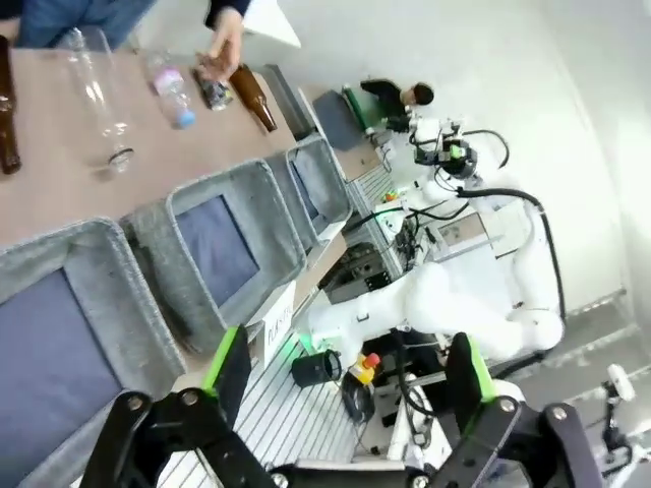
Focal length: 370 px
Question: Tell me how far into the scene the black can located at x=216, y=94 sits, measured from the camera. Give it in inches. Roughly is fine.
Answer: approx. 28in

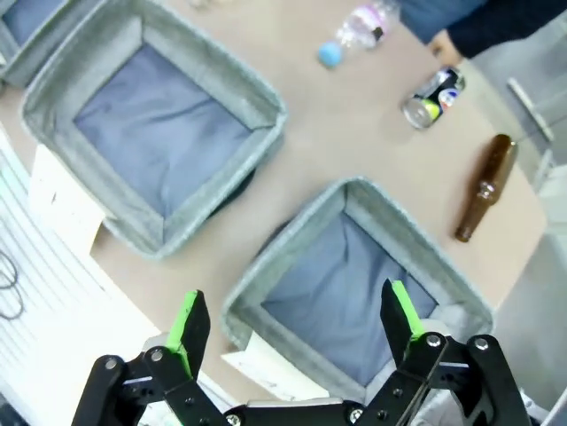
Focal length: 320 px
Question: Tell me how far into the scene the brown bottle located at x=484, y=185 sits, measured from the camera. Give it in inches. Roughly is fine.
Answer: approx. 16in

